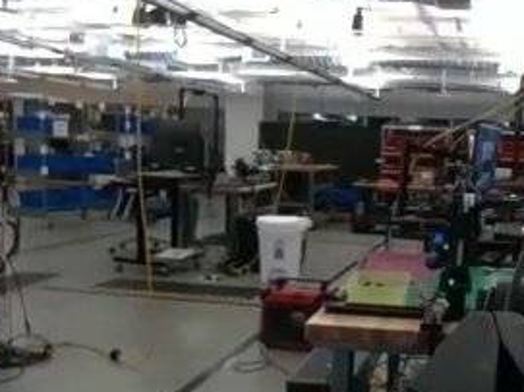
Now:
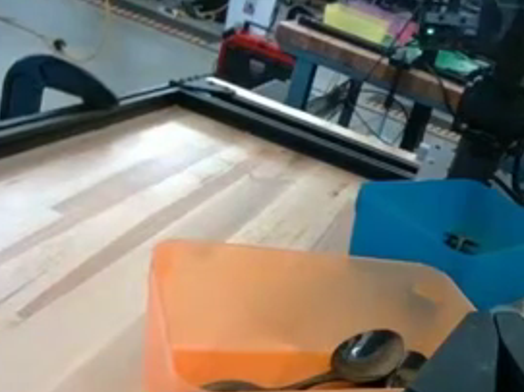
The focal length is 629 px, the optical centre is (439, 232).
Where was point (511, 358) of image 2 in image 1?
on the gripper
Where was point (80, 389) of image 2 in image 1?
out of view
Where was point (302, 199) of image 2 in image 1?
out of view
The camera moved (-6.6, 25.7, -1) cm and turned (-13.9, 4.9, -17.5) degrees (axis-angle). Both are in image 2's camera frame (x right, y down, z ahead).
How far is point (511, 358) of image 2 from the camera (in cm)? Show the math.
Same point in image 1: it moves with the camera, so can't triangulate
Estimated depth: about 8.7 cm
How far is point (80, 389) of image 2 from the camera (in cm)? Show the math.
Same point in image 1: out of view, so can't triangulate
Estimated depth: about 31.2 cm
